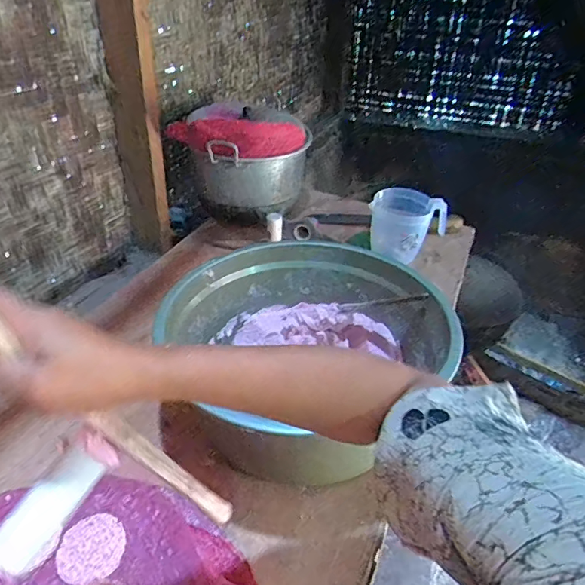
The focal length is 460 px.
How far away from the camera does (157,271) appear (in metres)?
1.02

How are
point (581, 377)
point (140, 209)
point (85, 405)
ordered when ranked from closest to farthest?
point (85, 405) < point (140, 209) < point (581, 377)

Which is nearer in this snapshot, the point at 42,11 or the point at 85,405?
the point at 85,405

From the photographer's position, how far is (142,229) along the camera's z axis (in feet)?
3.97

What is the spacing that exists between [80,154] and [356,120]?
141.6 centimetres

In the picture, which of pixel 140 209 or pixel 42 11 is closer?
pixel 42 11

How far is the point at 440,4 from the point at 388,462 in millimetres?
1925

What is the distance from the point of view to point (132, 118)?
3.356 ft

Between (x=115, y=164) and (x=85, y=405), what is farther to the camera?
(x=115, y=164)

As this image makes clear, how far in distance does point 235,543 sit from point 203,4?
1.21 m

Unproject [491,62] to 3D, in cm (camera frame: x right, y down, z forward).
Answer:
(77.1, -89.4, 180.0)

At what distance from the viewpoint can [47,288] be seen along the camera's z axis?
40.35 inches

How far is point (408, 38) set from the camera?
1914 millimetres

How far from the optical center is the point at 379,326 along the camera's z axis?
804mm

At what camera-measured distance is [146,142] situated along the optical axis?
3.440ft

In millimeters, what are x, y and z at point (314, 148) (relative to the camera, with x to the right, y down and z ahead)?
(92, -594, 1908)

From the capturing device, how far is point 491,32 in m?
1.70

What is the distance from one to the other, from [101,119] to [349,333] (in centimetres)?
72.0

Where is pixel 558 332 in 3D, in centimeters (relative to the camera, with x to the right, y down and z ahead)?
(118.8, 18.0, 207.4)

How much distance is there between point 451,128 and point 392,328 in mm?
1542

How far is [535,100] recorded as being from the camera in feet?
5.53

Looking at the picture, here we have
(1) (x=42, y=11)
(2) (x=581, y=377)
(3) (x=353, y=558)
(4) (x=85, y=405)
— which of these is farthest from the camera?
(2) (x=581, y=377)

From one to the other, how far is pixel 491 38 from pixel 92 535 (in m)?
1.99
